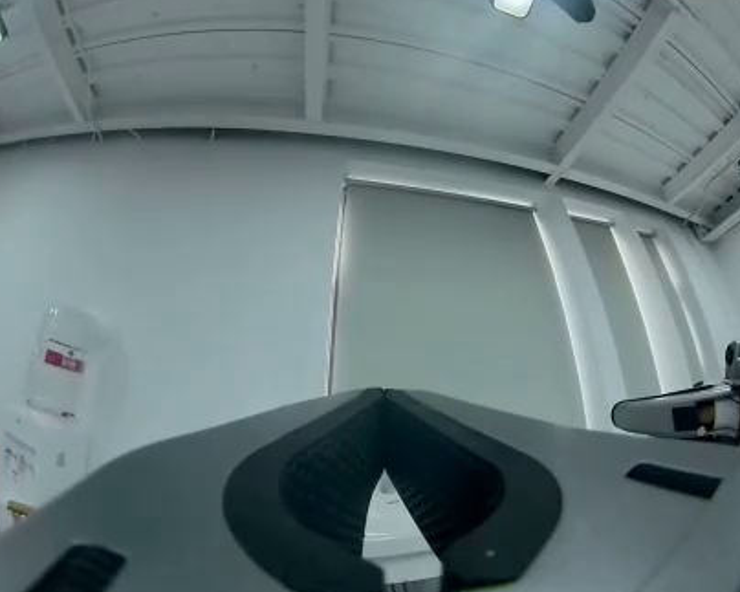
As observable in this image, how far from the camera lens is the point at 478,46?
114.5 cm

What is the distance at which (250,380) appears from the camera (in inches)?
45.04

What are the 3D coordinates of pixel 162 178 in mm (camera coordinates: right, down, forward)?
(-1357, -703, 1454)

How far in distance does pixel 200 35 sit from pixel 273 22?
48.1 cm

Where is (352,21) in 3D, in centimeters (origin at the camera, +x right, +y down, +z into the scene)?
(-12.9, -148.9, 106.7)

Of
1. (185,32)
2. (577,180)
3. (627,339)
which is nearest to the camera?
(185,32)

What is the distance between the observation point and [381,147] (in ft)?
5.898

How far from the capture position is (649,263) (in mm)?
1854

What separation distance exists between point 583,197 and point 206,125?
10.265ft

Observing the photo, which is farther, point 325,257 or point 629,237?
point 629,237

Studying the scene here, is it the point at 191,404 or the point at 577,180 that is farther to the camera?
the point at 577,180

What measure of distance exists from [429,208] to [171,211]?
5.444 ft

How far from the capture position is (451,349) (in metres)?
1.481

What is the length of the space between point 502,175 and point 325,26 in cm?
163.4

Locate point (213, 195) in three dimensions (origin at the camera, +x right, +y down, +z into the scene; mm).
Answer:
(-943, -571, 1460)

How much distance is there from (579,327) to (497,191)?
1.168m

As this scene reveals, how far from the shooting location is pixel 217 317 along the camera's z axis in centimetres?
121.9

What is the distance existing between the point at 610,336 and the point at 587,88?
1.761 m

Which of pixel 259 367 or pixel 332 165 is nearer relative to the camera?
pixel 259 367

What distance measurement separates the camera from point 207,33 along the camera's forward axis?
3.505ft

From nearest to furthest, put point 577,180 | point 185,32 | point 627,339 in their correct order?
1. point 185,32
2. point 627,339
3. point 577,180

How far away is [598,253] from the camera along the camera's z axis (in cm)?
197.2

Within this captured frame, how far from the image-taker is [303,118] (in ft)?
4.980
